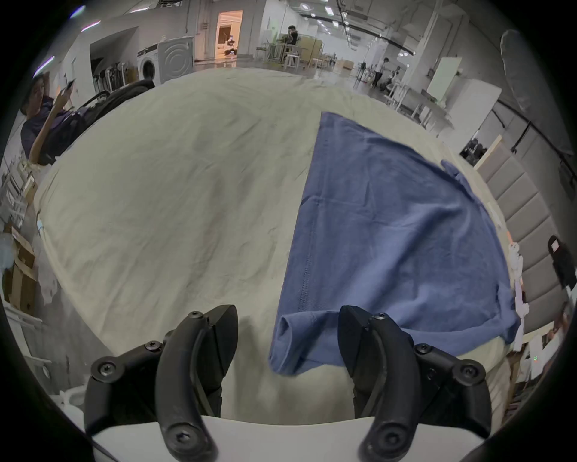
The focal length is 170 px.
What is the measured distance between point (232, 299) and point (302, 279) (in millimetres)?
60

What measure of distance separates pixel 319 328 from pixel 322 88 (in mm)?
781

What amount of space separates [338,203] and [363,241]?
5.3 centimetres

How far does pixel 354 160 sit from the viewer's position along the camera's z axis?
0.249 meters

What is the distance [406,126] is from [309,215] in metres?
0.710

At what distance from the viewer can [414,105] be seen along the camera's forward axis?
305.5 cm

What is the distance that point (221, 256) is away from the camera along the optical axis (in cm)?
13.9

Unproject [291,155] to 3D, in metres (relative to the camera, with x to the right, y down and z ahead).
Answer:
(0.004, -0.107, 0.225)

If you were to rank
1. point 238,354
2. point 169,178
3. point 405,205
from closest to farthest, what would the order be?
point 238,354, point 169,178, point 405,205

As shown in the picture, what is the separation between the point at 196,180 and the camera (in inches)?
6.92

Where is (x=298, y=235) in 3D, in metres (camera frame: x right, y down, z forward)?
(0.009, 0.004, 0.162)

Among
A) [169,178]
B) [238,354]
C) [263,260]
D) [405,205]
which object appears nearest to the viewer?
[238,354]

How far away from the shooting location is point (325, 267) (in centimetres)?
15.1

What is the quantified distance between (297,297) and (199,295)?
7.9 centimetres

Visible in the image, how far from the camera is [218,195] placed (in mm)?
170

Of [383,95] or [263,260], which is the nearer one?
[263,260]

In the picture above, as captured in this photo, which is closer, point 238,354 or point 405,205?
point 238,354

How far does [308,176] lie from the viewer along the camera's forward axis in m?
0.208

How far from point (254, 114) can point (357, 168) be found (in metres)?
0.222

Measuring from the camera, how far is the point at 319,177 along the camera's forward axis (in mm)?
210

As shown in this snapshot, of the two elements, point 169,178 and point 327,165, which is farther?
point 327,165

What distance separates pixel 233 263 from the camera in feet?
0.453

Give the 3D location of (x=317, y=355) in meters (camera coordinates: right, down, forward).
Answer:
(0.023, 0.096, 0.110)
